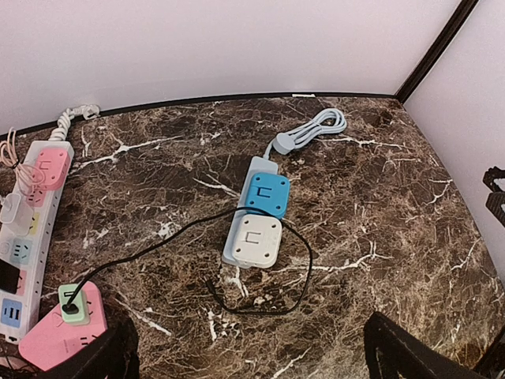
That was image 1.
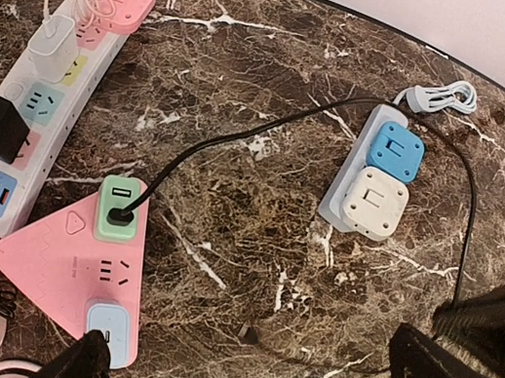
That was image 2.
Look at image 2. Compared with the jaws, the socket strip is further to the left in the image.
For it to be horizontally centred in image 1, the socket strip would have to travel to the right.
